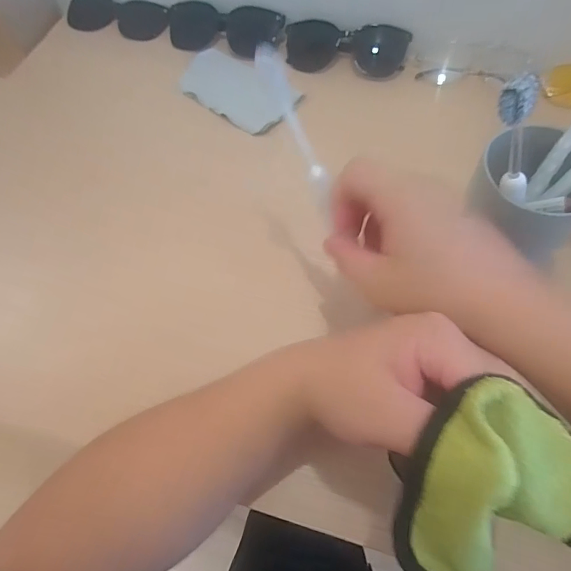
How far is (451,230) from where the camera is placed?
0.226m

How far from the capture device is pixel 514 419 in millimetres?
160

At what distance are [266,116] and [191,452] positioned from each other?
346 millimetres

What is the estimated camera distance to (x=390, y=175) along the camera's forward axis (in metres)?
0.222

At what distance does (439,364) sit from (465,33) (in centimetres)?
41.5

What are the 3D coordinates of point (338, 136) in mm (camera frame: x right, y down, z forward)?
(58, -161, 440)

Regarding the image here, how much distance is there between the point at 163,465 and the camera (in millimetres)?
246

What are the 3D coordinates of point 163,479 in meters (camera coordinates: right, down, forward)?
(-0.069, 0.109, 0.243)

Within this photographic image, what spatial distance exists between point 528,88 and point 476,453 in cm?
17.6

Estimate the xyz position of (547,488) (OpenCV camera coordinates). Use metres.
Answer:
(0.100, 0.077, 0.156)

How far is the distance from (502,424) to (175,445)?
178mm

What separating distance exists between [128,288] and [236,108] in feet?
1.964

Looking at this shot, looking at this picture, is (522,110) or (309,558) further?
(309,558)

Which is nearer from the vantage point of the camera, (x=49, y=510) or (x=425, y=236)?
(x=425, y=236)

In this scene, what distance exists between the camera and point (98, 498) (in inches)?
9.88

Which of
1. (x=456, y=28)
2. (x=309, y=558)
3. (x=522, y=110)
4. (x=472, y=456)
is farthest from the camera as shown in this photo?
(x=309, y=558)

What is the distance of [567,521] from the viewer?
154mm

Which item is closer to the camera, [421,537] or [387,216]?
[421,537]

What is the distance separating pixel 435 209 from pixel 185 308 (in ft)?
2.964

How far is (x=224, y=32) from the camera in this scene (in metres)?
0.479

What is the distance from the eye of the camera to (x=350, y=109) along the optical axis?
0.449 m

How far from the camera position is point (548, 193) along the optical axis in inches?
11.63

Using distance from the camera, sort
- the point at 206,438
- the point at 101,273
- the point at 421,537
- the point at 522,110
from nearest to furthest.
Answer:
the point at 421,537 < the point at 522,110 < the point at 206,438 < the point at 101,273
